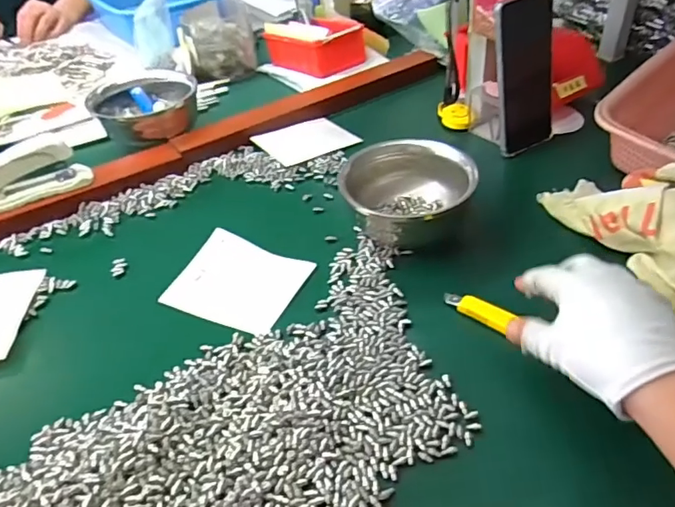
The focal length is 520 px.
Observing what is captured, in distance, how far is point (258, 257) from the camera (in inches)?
19.97

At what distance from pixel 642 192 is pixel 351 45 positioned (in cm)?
48.3

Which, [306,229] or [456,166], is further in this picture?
[306,229]

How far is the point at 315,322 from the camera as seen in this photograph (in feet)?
1.431

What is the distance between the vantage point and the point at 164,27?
33.12 inches

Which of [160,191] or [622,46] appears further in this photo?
[622,46]

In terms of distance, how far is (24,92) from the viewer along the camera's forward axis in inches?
32.01

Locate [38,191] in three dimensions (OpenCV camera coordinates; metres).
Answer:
(-0.309, -0.065, 0.591)

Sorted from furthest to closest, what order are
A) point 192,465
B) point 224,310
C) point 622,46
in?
point 622,46
point 224,310
point 192,465

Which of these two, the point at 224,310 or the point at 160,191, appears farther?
the point at 160,191

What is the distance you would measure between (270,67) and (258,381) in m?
0.585

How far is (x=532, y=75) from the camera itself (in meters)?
0.562

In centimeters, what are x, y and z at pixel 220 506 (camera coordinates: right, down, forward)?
(-7.0, 15.5, 32.7)

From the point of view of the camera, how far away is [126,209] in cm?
59.5

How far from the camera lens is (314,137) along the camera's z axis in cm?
66.3

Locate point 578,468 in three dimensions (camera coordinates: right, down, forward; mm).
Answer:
(184, 164, 373)

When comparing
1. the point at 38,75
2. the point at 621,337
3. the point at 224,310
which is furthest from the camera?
the point at 38,75

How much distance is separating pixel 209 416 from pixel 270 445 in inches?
2.13

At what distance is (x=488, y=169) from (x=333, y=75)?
276mm

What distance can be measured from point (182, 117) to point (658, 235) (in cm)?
54.7

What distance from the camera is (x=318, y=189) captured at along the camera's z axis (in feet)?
1.934

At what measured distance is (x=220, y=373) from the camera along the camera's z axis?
1.339ft

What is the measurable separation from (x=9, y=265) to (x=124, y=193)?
5.05 inches
